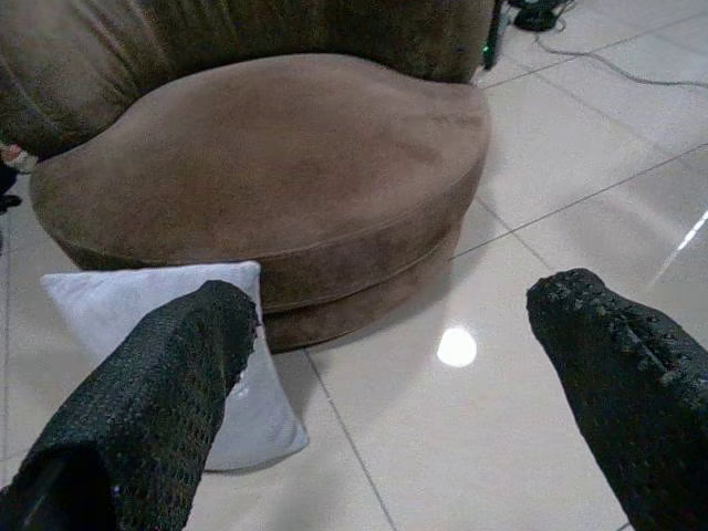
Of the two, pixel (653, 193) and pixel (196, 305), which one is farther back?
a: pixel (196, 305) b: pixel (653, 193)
b

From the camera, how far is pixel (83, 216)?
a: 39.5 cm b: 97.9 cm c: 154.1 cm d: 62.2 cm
d

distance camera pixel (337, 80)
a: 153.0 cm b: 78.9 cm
b

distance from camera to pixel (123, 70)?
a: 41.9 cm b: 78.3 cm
b

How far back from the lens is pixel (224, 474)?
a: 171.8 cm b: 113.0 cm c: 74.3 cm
c

